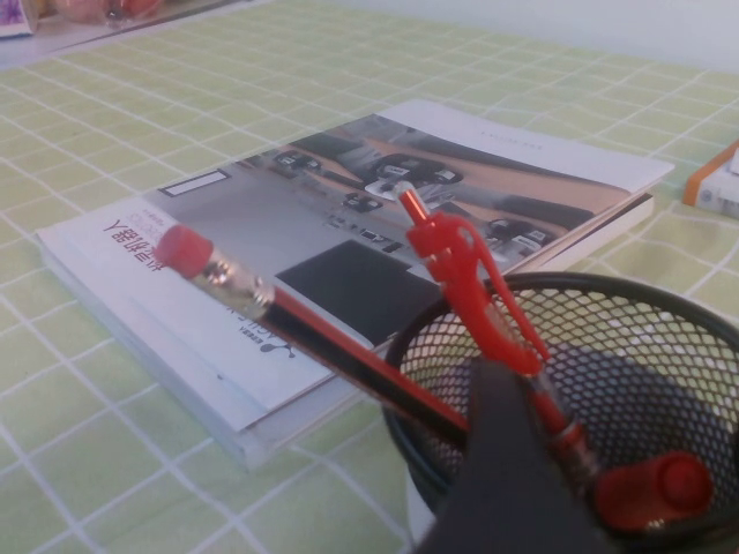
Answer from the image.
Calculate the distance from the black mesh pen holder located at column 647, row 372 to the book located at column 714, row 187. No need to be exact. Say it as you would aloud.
Twenty-seven centimetres.
